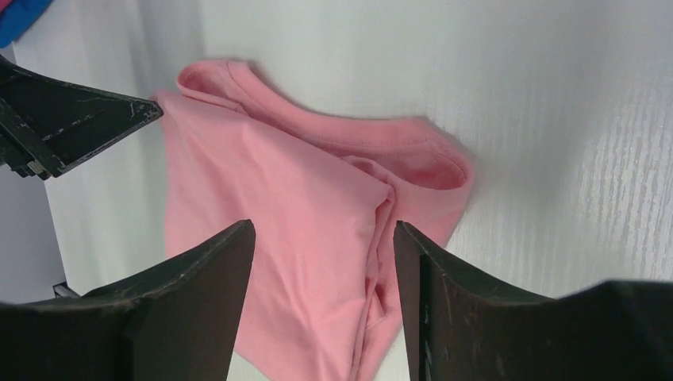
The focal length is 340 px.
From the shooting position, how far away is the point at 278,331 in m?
0.265

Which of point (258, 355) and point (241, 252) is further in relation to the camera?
point (258, 355)

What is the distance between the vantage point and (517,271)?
17.2 cm

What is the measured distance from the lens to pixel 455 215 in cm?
18.2

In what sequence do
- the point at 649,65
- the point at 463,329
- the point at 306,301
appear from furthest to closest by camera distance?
1. the point at 306,301
2. the point at 649,65
3. the point at 463,329

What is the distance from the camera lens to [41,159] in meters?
0.225

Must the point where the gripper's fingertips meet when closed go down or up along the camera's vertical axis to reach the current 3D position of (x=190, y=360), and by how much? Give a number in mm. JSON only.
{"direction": "down", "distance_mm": 26}

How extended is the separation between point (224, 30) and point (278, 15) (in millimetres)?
57

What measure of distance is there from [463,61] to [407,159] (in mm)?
57

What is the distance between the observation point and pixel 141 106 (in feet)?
0.845

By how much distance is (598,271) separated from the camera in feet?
0.500

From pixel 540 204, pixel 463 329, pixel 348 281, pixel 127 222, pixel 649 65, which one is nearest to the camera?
pixel 463 329

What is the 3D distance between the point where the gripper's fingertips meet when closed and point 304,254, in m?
0.086

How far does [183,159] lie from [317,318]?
0.564ft

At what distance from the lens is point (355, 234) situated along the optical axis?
0.193m

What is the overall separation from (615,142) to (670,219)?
1.44 inches

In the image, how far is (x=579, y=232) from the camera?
154mm

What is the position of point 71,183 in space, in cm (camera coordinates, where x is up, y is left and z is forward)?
(0.7, 40.2, 51.6)

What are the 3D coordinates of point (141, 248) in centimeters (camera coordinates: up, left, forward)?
(-7.4, 23.5, 41.6)

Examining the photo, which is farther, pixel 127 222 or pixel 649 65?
pixel 127 222

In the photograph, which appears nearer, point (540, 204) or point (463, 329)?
point (463, 329)

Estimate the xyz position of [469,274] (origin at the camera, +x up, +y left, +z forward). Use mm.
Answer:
(-22, -35, 86)

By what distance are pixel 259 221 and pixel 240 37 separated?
138mm

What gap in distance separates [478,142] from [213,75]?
20.1 centimetres

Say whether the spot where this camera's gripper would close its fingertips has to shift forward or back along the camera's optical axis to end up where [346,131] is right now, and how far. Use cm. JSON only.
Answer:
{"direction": "forward", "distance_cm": 6.3}

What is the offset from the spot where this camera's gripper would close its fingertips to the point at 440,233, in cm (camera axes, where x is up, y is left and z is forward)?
(-0.7, -6.5, 3.7)

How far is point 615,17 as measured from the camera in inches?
5.24
